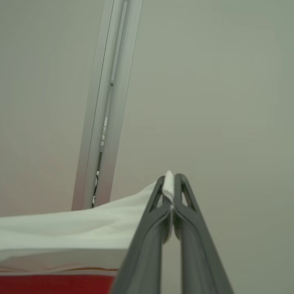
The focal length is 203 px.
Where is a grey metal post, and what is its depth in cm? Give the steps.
Location: (102, 102)
Endpoints: (86, 101), (125, 107)
Size in the image = √((125 - 86)² + (107 - 101)²) = 39 px
Actual size ≈ 7.6 cm
Depth = focal length · actual size / size in the image = 203 · 7.6 / 39 = 39.6 cm
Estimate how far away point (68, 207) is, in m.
0.399
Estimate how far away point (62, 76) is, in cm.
39.6
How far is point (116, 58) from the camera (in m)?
0.402
